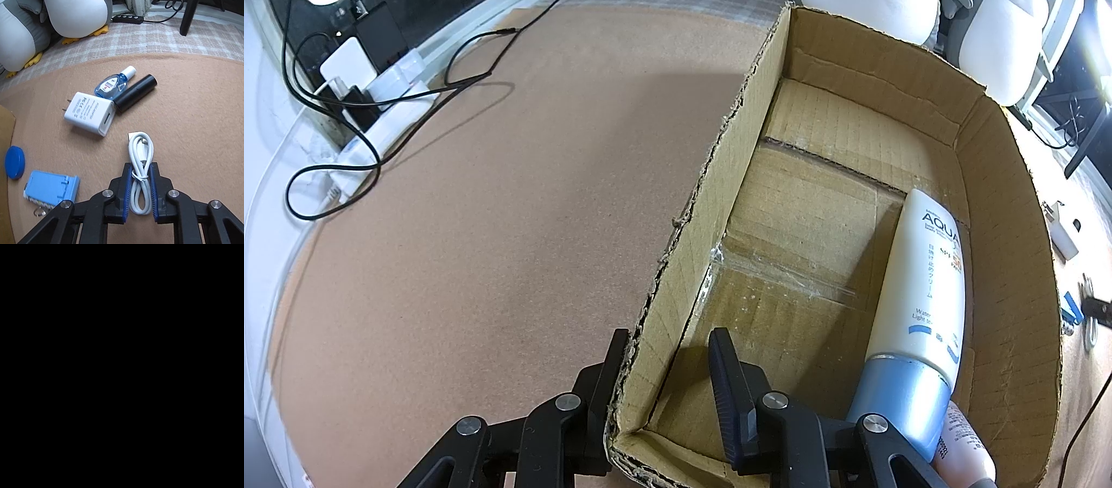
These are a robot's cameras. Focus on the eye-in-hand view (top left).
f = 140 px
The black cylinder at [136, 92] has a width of 18 mm.
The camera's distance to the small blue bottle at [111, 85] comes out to 143 mm.
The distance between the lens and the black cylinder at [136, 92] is 141 mm.
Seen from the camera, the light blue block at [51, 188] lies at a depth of 118 mm.
